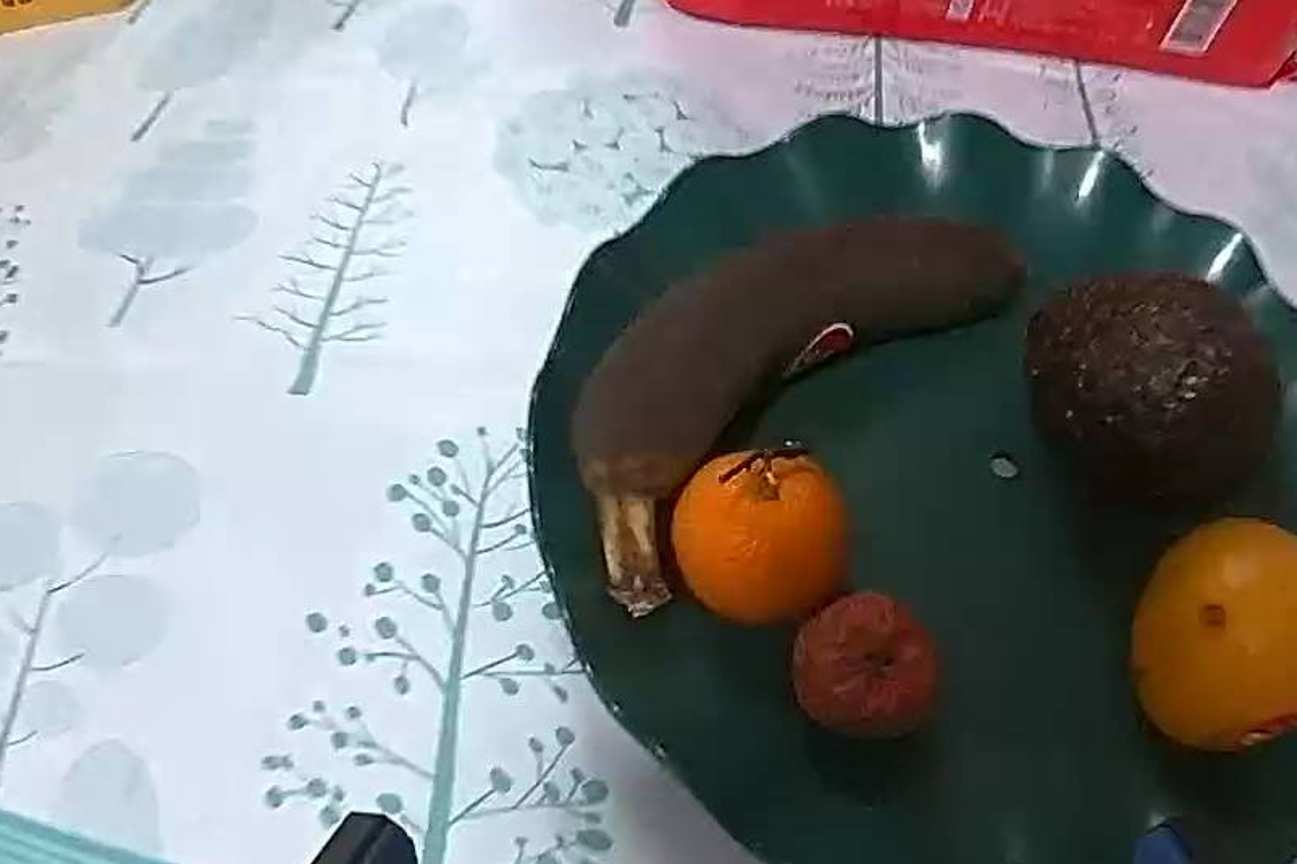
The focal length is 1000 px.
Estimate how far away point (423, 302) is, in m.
0.269
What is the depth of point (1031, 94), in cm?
34.1
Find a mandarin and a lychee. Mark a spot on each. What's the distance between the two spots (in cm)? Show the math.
Mandarin: at (759, 536), depth: about 20.8 cm
Lychee: at (864, 662), depth: about 20.3 cm
Difference across the image: about 3.4 cm
Depth difference = 20.8 - 20.3 = 0.5 cm
Total distance = sqrt(difference across the image^2 + depth difference^2) = sqrt(3.4^2 + 0.5^2) = 3.4 cm
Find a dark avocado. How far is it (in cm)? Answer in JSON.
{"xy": [1157, 388], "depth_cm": 21.4}
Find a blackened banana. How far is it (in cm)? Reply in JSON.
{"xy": [769, 322], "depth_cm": 23.4}
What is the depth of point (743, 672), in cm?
22.0
